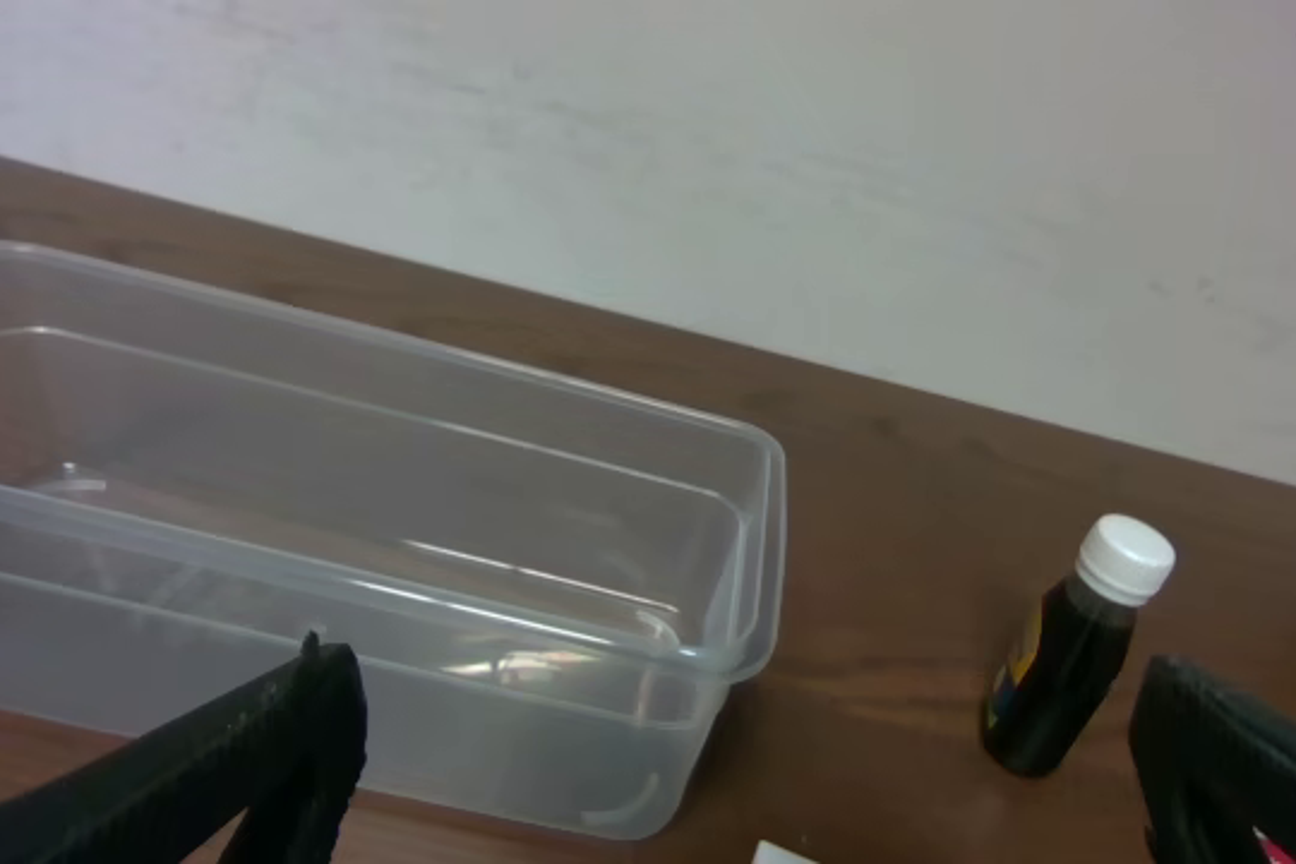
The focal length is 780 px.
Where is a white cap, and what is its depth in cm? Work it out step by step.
Location: (1124, 565)
Edges: (1103, 596), (1146, 524)
Span in the image = √((1146 - 1103)² + (596 - 524)²) = 84 px
True span ≈ 3.2 cm
Distance from the camera = focal length · true span / span in the image = 780 · 3.2 / 84 = 29.7 cm
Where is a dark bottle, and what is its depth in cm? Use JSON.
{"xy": [1059, 670], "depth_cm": 29.6}
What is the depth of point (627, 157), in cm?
55.0
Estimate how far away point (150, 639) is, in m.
0.210
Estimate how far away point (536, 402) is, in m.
0.302
